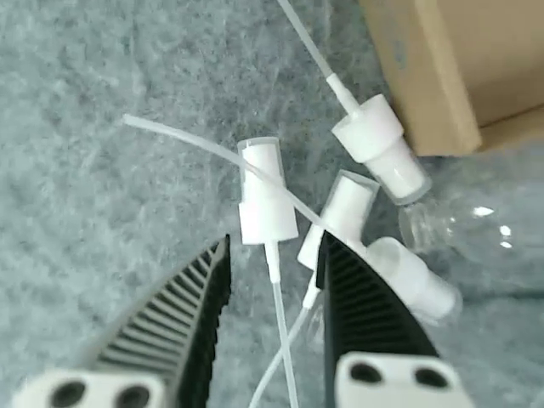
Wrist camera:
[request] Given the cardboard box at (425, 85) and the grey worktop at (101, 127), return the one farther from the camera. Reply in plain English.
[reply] That would be the grey worktop.
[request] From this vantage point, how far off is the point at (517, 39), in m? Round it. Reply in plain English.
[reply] Roughly 0.15m.
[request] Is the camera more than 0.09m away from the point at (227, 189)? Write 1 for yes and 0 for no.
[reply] 1
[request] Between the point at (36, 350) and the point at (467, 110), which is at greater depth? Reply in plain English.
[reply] It's the point at (36, 350).
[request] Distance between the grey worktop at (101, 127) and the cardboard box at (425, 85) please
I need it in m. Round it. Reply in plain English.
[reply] Approximately 0.12m.
